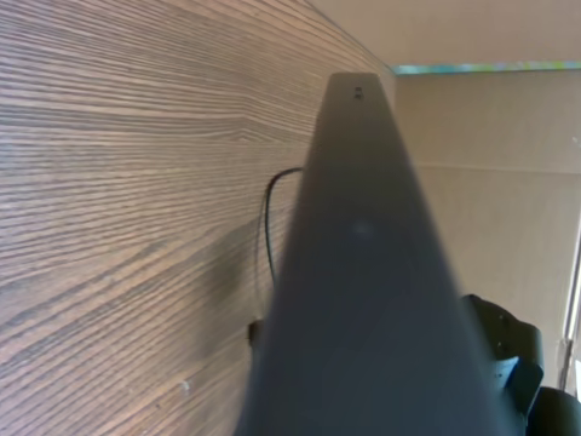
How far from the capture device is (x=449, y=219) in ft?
3.058

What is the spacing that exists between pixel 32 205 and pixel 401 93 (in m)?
0.883

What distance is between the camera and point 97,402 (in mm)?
277

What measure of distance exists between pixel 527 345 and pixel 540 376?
0.81 inches

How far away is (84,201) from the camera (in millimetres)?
256

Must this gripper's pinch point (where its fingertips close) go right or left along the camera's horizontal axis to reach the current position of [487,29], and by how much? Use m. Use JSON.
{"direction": "right", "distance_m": 0.303}

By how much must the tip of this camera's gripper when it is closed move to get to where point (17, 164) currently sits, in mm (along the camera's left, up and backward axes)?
(152, 63, -126)

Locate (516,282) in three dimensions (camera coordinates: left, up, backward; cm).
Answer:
(-53.3, -15.3, -88.3)

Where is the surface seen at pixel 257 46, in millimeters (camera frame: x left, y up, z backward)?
(33, 176, -407)

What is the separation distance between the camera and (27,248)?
0.229 metres

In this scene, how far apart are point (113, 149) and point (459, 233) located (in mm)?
846

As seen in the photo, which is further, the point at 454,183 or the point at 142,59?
the point at 454,183

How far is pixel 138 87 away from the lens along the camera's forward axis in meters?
0.284

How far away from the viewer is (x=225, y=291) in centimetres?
39.7

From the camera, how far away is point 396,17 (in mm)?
557

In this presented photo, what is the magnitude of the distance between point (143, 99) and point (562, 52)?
0.769 metres

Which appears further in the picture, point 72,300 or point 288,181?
point 288,181

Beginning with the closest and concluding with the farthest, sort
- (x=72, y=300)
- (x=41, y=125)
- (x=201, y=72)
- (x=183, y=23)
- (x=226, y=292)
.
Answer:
(x=41, y=125), (x=72, y=300), (x=183, y=23), (x=201, y=72), (x=226, y=292)

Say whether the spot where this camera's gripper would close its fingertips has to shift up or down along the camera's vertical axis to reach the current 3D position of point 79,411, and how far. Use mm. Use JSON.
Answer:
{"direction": "down", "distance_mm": 92}

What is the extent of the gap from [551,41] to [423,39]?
222 millimetres

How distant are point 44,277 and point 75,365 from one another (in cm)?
6.3

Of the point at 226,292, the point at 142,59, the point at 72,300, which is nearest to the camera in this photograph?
the point at 72,300

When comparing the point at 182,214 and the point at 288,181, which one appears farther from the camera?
the point at 288,181

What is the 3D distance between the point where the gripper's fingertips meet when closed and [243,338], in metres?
0.358

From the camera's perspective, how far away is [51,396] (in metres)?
0.248

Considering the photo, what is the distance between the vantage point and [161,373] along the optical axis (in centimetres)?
32.9

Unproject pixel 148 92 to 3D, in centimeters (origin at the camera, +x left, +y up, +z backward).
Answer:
(10.2, 9.0, -29.2)
